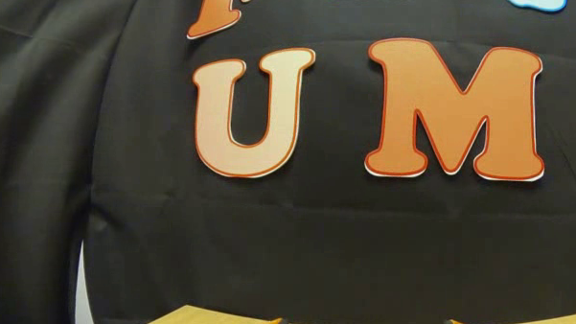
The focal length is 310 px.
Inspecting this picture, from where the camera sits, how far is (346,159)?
0.602 metres

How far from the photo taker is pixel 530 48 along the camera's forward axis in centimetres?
49.6

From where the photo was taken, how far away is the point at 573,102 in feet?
1.406

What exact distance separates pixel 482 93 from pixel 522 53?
0.170 metres

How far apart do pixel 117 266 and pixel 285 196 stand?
23.94 inches

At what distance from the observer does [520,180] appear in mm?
479

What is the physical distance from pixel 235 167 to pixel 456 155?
18.16 inches

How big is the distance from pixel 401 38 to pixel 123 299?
3.603ft

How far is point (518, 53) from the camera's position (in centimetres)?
49.9

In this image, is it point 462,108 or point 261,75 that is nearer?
point 462,108

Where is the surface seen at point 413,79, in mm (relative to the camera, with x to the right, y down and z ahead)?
(244, -198, 565)

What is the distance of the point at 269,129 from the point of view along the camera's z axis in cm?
64.7

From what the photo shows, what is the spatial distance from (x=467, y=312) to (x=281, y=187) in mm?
513

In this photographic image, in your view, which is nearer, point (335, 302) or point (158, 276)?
point (335, 302)

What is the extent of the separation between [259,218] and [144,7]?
2.810ft

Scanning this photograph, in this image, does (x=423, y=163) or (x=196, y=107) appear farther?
(x=196, y=107)

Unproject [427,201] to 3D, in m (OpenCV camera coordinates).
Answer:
(0.273, 0.087, 0.551)

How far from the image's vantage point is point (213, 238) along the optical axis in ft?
2.280

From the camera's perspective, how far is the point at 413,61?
56.7 centimetres

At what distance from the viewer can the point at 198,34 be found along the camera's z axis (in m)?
0.722

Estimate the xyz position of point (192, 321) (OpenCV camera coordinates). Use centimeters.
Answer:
(-28.4, 45.7, 68.7)
